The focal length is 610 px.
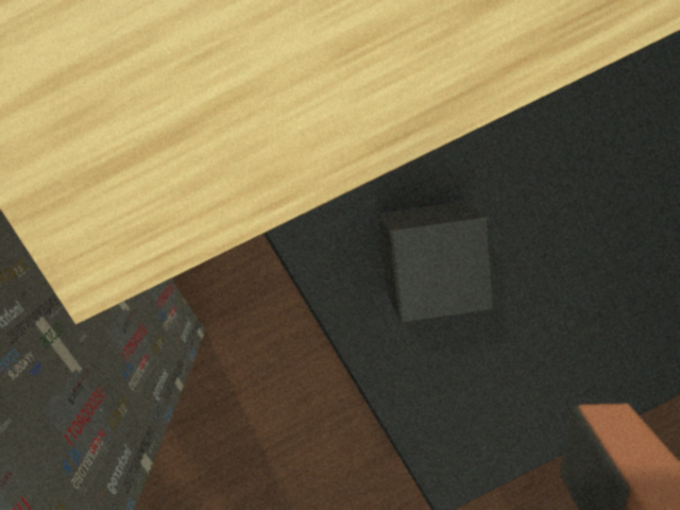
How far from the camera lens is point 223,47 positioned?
259mm

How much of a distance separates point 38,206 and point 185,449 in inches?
32.08

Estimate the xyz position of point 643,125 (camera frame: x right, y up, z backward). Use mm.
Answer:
(139, 59, -279)

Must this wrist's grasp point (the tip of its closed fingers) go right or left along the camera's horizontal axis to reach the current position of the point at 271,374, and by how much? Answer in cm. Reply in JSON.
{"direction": "left", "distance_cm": 9.8}

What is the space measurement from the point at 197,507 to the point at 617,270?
3.035ft

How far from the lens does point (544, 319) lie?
0.987 ft

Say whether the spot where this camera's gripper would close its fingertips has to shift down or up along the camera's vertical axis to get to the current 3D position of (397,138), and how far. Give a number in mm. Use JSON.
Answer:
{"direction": "up", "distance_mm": 83}

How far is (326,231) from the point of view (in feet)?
0.927

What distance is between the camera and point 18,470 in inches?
17.21

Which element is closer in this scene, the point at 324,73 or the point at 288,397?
the point at 324,73

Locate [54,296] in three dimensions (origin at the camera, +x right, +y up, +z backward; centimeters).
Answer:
(-28.1, -4.1, -59.8)

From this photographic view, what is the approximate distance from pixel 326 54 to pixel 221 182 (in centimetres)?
7.3

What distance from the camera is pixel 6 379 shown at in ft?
1.556

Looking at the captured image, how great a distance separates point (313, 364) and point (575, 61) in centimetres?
76.8

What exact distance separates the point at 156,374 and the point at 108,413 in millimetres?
136

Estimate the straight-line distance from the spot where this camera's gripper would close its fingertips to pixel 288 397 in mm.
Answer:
917

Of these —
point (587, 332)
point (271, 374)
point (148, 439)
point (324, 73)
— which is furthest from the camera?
point (271, 374)

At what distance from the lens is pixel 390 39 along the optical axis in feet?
0.860

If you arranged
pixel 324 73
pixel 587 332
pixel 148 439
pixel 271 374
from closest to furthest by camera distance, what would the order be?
pixel 324 73 < pixel 587 332 < pixel 148 439 < pixel 271 374

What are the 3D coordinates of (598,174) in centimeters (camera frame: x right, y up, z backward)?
(12.1, 3.7, -28.4)

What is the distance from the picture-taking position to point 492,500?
3.489ft

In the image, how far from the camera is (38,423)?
48.3 centimetres

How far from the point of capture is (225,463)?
1.011 meters

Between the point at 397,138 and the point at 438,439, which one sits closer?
the point at 397,138

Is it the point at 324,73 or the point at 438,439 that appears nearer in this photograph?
the point at 324,73

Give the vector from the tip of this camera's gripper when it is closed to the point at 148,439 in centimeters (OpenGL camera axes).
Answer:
(-18.5, -15.9, -52.8)

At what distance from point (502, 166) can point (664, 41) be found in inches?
3.49
